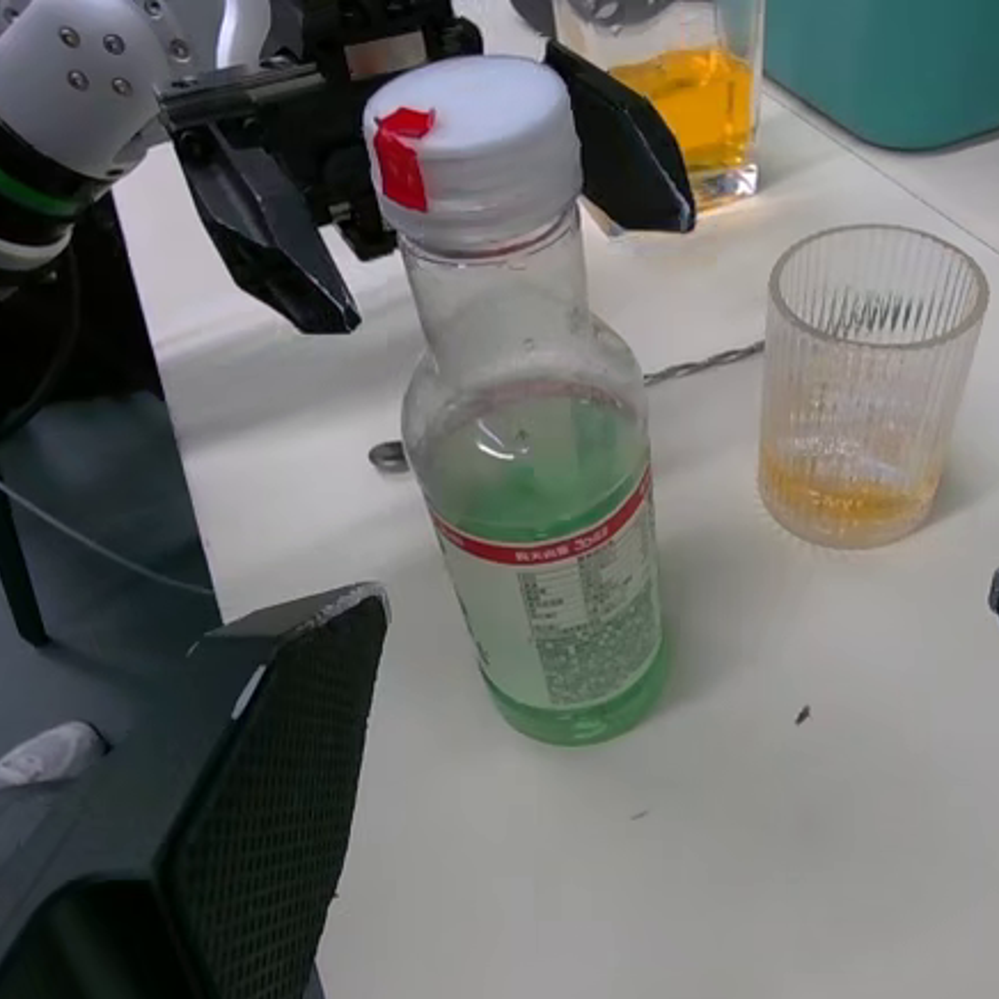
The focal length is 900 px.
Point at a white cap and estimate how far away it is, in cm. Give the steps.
Position in the image: (477, 154)
Edge pixels: (371, 171), (573, 131)
Apparent size = sqrt((573 - 371)**2 + (171 - 131)**2) = 206 px
Real size ~ 3.6 cm
Depth = focal length * real size / apparent size = 900 * 3.6 / 206 = 15.7 cm
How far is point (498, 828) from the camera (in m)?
0.27
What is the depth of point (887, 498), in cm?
31.2
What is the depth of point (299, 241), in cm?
17.5
